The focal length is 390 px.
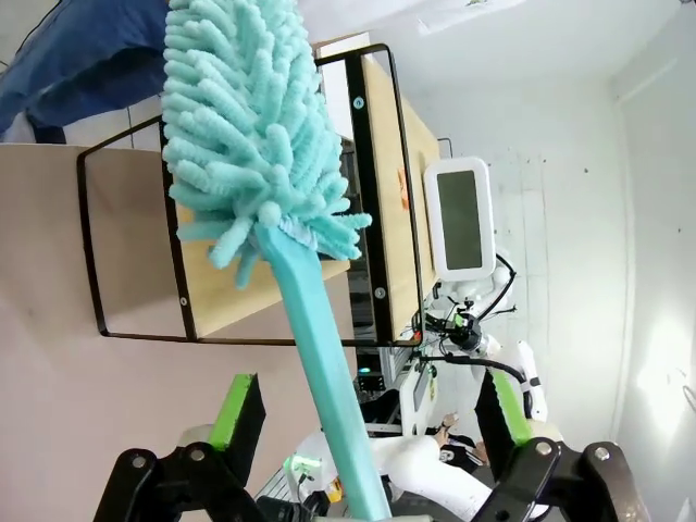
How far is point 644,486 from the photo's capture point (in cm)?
223.4

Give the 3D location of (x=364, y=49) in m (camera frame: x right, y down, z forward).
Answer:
(0.011, -0.152, 0.248)

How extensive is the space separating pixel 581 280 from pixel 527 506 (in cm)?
371.5

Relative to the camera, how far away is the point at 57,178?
0.336 metres

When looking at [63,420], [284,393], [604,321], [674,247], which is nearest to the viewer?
[63,420]

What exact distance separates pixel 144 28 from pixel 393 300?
0.559 metres

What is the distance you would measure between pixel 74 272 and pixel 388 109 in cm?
36.3

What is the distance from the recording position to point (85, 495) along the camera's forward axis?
321mm

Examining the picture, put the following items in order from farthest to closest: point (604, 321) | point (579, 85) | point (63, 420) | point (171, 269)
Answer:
point (604, 321), point (579, 85), point (171, 269), point (63, 420)

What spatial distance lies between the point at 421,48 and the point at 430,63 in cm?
28.9

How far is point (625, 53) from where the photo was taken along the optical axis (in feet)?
6.769

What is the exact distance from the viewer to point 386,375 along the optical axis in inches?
83.52

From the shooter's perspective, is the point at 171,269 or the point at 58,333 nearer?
the point at 58,333

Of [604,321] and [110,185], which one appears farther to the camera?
[604,321]

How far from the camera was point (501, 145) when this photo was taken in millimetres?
3244

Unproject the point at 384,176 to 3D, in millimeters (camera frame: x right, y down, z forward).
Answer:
(24, -61, 261)

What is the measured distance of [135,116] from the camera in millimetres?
1319

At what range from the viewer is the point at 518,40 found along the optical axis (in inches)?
89.32

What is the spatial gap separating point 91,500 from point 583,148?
3.766m

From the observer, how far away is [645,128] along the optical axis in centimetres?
226.9

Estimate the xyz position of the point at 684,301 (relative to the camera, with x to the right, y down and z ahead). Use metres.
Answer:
(2.228, 0.231, 1.936)

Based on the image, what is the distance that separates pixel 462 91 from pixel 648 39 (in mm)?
1800
